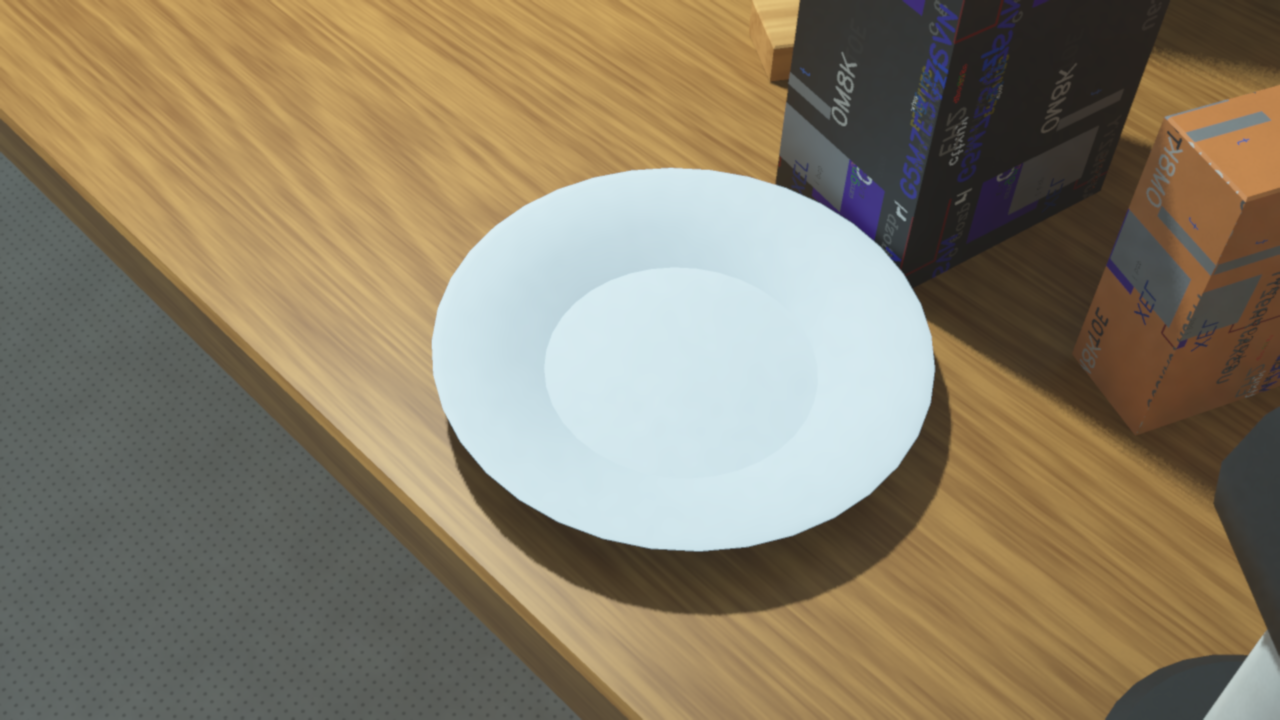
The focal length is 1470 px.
**Question:** I'm about to grab the plate. How wide is it in cm? Leave out the unit.
**Answer:** 14.6

